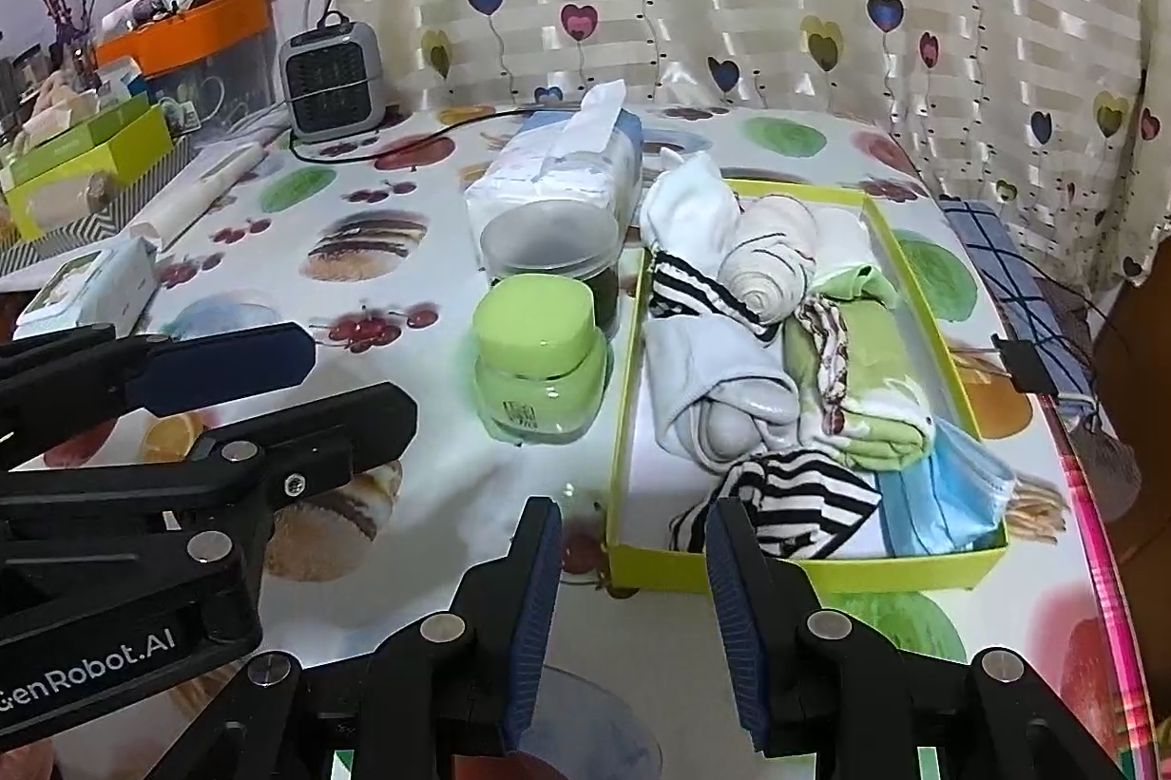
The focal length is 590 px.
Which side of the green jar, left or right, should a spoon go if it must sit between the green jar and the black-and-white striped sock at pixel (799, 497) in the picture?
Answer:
Right
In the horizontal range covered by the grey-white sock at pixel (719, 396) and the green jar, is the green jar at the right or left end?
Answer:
Left
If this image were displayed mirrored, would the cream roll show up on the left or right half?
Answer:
Left
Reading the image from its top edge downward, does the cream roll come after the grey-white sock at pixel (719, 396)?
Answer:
No
